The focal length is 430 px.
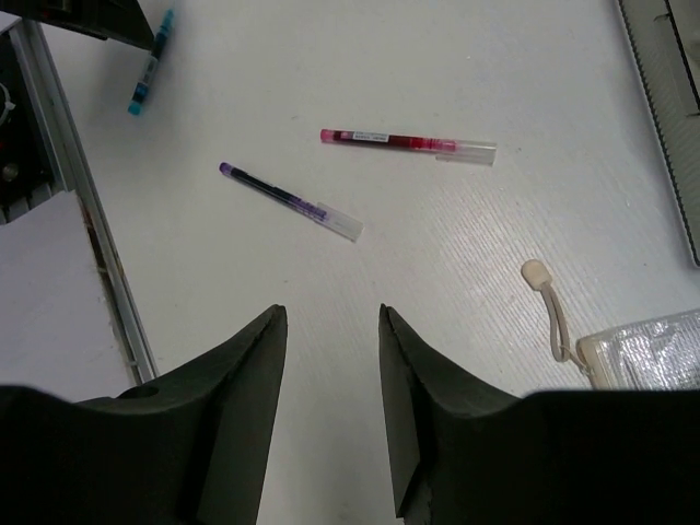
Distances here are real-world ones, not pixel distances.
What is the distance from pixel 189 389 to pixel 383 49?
0.362m

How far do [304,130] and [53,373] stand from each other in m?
0.312

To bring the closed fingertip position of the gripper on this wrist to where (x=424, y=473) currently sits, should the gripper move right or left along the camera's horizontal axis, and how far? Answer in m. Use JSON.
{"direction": "right", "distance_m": 0.018}

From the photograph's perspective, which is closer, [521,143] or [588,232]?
[588,232]

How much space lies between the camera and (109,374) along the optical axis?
0.366m

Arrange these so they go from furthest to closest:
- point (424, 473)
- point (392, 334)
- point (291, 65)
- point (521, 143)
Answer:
point (291, 65) → point (521, 143) → point (392, 334) → point (424, 473)

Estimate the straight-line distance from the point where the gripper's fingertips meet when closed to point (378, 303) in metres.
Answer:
0.178

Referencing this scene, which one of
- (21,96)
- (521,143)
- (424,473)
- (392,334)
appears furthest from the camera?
(21,96)

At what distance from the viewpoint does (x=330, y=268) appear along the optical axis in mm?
340

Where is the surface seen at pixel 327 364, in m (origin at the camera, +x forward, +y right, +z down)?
(0.326, -0.017, 0.073)

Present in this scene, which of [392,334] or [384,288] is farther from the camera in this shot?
[384,288]

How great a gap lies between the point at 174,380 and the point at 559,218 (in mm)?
294

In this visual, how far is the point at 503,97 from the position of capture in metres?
0.332

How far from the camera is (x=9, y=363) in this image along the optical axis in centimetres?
39.4

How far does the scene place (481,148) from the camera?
326 millimetres

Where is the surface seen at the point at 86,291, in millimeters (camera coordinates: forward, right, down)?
(390, -242, 21)

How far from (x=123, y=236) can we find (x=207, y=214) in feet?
0.292

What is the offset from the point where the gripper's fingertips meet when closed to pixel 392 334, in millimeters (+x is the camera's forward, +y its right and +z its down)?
(-32, 18, 1)

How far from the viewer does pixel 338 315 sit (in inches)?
13.04

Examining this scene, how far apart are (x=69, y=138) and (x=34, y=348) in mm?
213

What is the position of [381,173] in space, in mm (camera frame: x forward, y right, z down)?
(345, 25, -77)

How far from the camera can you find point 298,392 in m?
0.328

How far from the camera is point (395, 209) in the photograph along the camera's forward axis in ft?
1.102

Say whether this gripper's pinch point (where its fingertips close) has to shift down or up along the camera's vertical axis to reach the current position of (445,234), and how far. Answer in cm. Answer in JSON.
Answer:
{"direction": "up", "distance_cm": 4.2}

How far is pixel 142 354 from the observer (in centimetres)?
36.8

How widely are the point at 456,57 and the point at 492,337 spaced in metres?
0.226

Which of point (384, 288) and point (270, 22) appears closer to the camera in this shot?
point (384, 288)
